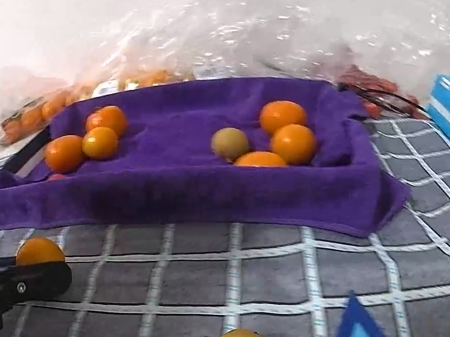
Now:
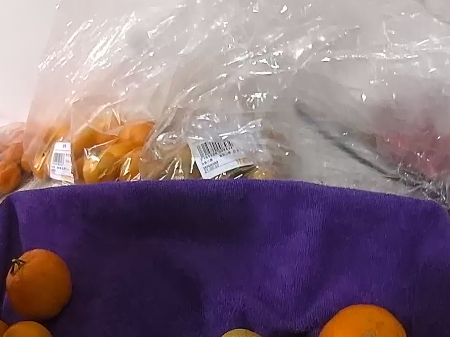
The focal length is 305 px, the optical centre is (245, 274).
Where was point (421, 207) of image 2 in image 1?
[314, 82]
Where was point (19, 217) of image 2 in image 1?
[81, 113]
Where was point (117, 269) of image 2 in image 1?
[153, 123]
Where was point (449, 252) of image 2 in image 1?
[329, 93]
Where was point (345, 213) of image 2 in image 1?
[273, 86]
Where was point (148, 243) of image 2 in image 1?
[171, 113]
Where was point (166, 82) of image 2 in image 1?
[177, 47]
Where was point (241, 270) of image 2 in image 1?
[222, 112]
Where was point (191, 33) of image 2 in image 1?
[193, 20]
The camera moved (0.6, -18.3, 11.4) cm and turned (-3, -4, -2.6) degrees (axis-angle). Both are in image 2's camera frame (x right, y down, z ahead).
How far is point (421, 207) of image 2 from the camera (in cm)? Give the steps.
In image 1: (314, 82)
Lens distortion: too large to triangulate
Depth by eye ≈ 14.6 cm
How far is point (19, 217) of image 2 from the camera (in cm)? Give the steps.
In image 1: (81, 113)
Lens distortion: too large to triangulate
Depth by eye ≈ 19.3 cm
